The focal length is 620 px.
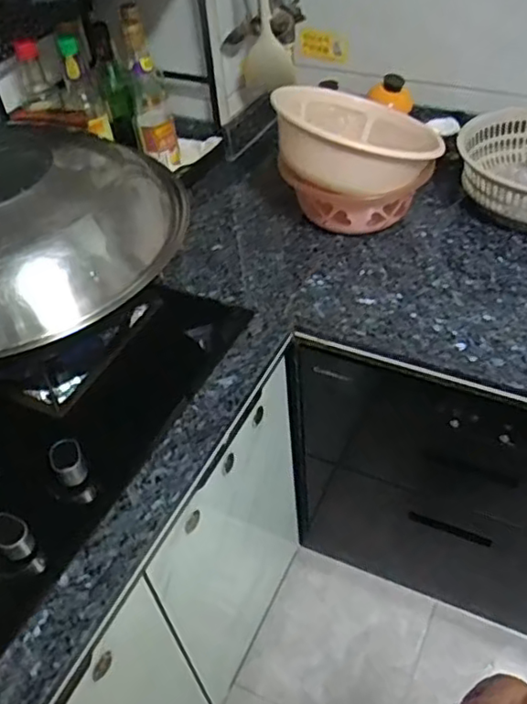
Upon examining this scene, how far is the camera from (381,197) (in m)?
1.01

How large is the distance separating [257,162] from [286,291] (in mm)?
461

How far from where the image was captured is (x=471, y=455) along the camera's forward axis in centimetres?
99.8

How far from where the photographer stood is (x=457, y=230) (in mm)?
1075

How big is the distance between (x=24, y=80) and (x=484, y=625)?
56.12 inches

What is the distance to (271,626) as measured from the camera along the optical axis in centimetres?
142.7

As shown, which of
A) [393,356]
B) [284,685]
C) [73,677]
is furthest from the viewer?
[284,685]

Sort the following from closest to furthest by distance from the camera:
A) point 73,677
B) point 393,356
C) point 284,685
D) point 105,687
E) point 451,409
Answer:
1. point 73,677
2. point 393,356
3. point 451,409
4. point 105,687
5. point 284,685

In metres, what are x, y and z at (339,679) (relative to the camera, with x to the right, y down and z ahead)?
(0.170, 0.729, 1.335)

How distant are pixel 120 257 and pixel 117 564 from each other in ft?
1.22

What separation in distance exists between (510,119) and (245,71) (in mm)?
502

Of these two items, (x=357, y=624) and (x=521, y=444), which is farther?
(x=357, y=624)

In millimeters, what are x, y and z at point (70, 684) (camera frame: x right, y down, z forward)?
(-190, 328, 604)

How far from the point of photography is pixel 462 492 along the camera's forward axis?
1072 mm

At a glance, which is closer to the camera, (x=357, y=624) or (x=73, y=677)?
(x=73, y=677)

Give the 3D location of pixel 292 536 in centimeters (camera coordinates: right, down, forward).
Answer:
(7.1, 44.9, 148.4)

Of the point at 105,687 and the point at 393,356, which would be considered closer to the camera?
the point at 393,356

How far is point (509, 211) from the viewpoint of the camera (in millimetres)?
1026

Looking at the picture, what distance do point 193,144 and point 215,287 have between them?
0.43 meters

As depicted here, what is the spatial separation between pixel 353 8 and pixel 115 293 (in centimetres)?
85.9

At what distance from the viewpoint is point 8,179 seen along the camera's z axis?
706mm

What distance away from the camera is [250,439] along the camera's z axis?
1381 mm

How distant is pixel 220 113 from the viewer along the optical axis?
1241 mm
